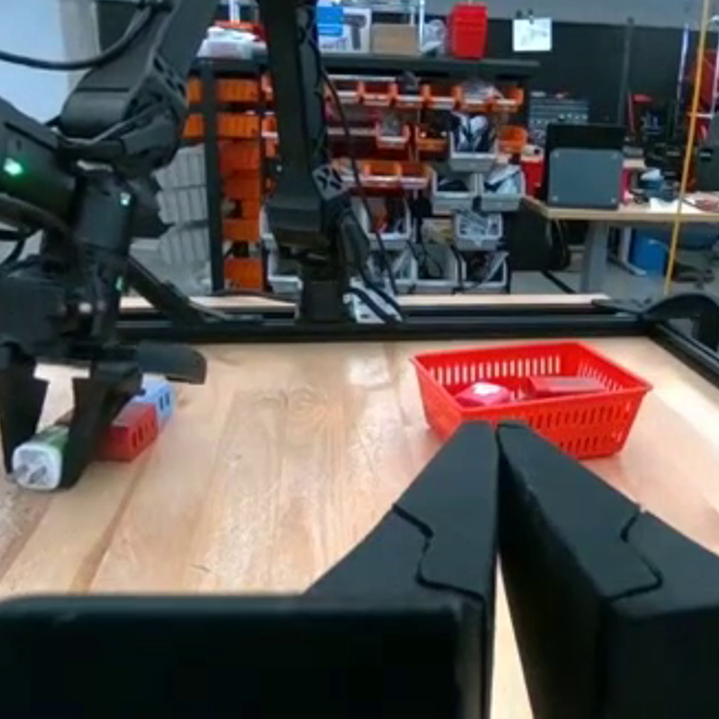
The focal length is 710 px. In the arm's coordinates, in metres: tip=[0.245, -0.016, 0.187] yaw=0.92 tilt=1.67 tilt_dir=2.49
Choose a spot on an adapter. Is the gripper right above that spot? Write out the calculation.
Adapter: pixel (45, 460)
Spot straight below the gripper: below the image
Offset right in the image ≈ -0.250 m
Offset up in the image ≈ 0.322 m
Image right, in the arm's axes = (cos(yaw), sin(yaw)) = (cos(0.92), sin(0.92)) = (0.606, 0.796)
Image up, in the arm's axes = (-sin(yaw), cos(yaw)) = (-0.796, 0.606)
Move = offset right × image right + offset up × image up = -0.250 × (0.606, 0.796) + 0.322 × (-0.796, 0.606) = (-0.408, -0.004) m
New position = tip + move = (0.245, -0.016) + (-0.408, -0.004) = (-0.163, -0.020) m
Length of the move = √((-0.408)² + (-0.004)²) = 0.408 m
Lined up (within 0.02 m)? 0.408 ≥ 0.02, so no
